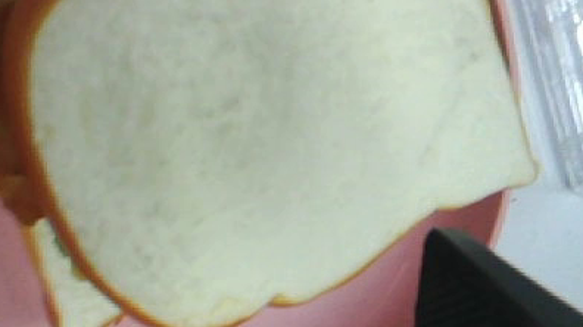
end effector to the bread slice near x=243, y=111 axial ... 57 millimeters
the bread slice near x=243, y=111 lateral offset from jaws ... 11 millimeters right
